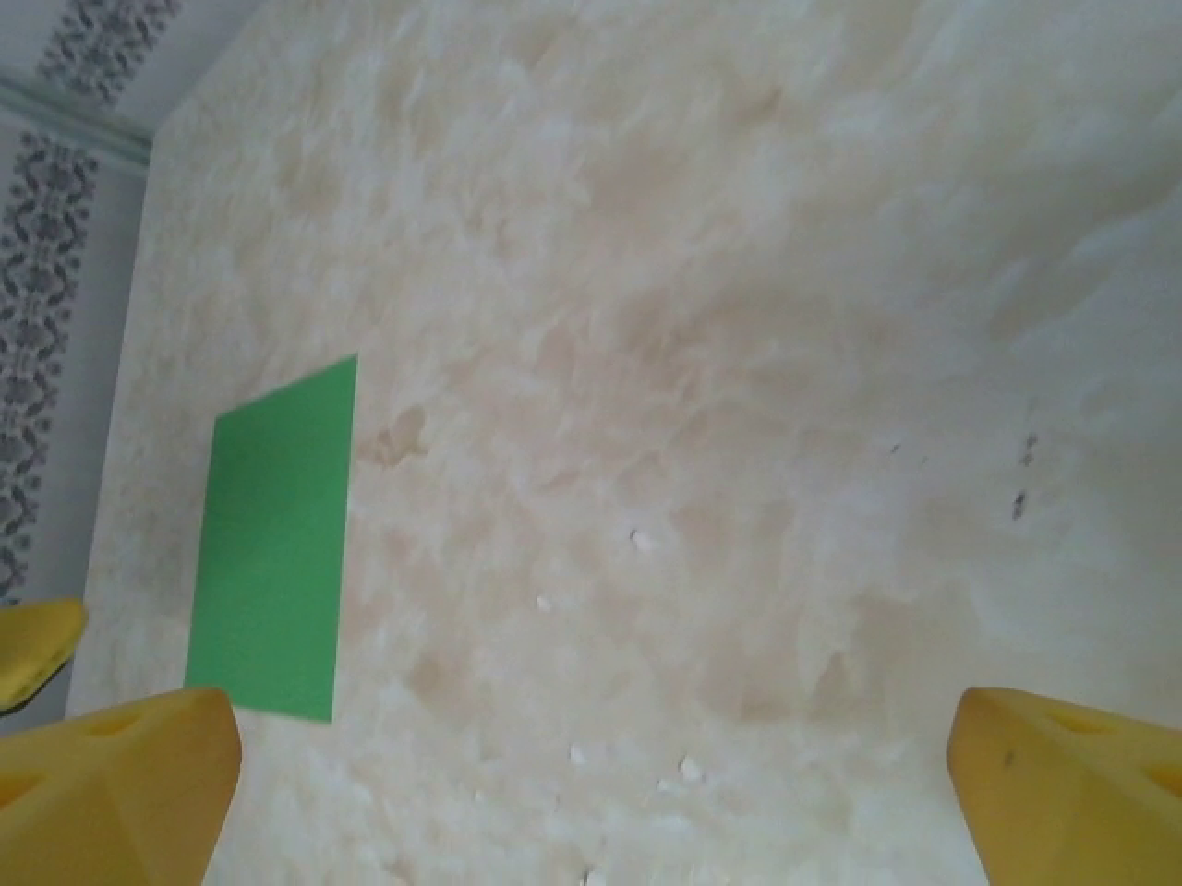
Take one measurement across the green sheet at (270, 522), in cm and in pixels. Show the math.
Physical size: about 19.2 cm
Opposite edges: (257, 708), (281, 390)
Apparent size = sqrt((281 - 257)^2 + (708 - 390)^2) = 319 px
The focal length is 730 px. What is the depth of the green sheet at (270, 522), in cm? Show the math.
Distance = focal length * physical size / apparent size = 730 * 19.2 / 319 = 43.9 cm
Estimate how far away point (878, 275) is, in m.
0.208
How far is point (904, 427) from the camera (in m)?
0.196
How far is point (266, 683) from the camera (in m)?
0.410
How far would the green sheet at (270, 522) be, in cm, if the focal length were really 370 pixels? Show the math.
Distance = focal length * physical size / apparent size = 370 * 19.2 / 319 = 22.3 cm
